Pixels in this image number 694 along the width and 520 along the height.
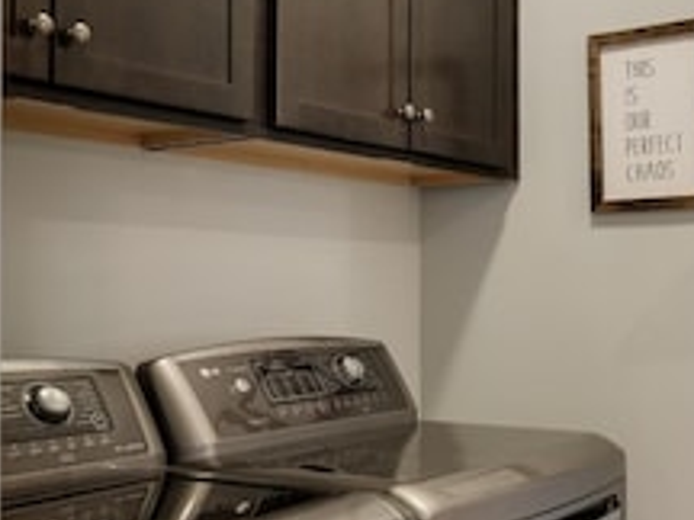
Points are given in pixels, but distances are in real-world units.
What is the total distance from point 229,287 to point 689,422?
101cm

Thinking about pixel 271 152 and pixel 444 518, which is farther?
pixel 271 152

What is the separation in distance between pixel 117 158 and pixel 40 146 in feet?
0.49

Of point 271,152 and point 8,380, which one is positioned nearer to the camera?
point 8,380

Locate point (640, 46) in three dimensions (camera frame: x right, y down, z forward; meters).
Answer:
(0.65, -0.47, 2.17)

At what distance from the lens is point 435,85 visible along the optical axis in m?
2.13

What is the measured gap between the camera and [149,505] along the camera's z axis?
1.45 m

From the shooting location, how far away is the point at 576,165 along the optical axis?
2.28 metres

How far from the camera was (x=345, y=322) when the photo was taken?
2.39 metres

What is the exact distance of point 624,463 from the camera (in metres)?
2.00

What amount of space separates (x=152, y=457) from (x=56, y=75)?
0.64m

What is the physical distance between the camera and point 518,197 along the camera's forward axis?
2.37 meters

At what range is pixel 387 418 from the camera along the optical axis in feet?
7.22

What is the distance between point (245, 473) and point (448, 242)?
3.37 feet

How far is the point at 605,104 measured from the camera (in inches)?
87.1

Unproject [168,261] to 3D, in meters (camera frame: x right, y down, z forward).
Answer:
(-0.33, 0.00, 2.04)

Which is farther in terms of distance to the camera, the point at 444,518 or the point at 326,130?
the point at 326,130

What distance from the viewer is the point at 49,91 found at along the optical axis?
152 centimetres

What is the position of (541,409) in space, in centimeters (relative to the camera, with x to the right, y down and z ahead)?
(46, 35, 232)

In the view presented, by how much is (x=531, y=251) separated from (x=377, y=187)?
16.2 inches

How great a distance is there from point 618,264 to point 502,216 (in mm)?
326
